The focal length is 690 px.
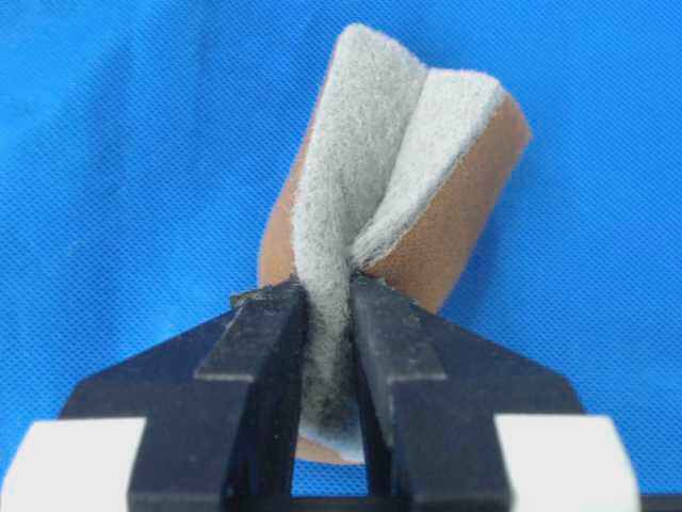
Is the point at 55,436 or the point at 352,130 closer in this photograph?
the point at 55,436

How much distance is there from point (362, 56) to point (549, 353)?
0.294 feet

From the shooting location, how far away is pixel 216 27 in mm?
203

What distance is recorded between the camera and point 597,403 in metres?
0.178

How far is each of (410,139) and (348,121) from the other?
0.017 meters

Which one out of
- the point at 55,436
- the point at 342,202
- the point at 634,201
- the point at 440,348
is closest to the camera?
the point at 55,436

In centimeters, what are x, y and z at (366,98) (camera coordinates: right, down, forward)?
(0.7, -4.1, 16.8)

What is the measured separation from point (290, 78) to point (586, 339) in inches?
4.28

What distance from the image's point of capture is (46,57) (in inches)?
7.85

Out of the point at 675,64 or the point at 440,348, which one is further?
the point at 675,64

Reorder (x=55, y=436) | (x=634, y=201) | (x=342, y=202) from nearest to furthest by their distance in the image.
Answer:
(x=55, y=436)
(x=342, y=202)
(x=634, y=201)

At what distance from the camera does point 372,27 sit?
200 millimetres

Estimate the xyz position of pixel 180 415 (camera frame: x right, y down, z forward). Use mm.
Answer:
(-17, 16, 76)

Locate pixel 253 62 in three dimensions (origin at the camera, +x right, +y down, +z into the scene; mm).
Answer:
(-24, -59, 199)

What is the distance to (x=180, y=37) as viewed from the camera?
202mm

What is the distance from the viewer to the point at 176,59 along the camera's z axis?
0.201 metres

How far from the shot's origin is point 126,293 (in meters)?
0.188

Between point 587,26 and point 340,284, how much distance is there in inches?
4.43

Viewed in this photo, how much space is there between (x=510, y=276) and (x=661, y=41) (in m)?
0.084

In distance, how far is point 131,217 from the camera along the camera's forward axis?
191 millimetres

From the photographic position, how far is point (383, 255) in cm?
16.5

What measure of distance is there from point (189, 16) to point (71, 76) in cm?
3.8

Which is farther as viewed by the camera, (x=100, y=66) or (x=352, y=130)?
(x=100, y=66)
